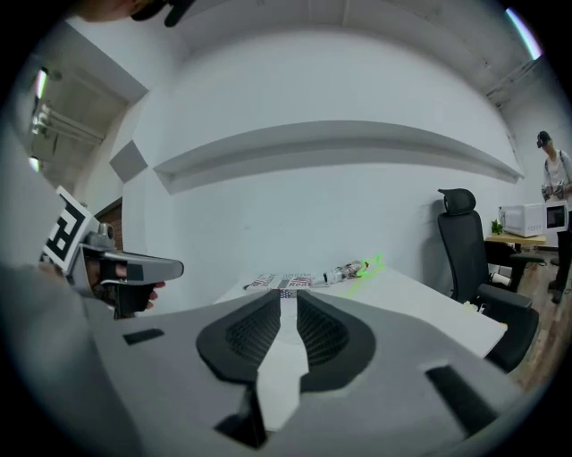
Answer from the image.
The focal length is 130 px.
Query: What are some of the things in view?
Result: office chair, table, microwave, person, grippers
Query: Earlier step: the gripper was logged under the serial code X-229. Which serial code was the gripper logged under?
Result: The gripper was logged under the serial code X-229.
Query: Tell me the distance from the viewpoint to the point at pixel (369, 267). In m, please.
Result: The point at pixel (369, 267) sits about 0.629 m away.
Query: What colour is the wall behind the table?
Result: white
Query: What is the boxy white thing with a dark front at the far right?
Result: a microwave
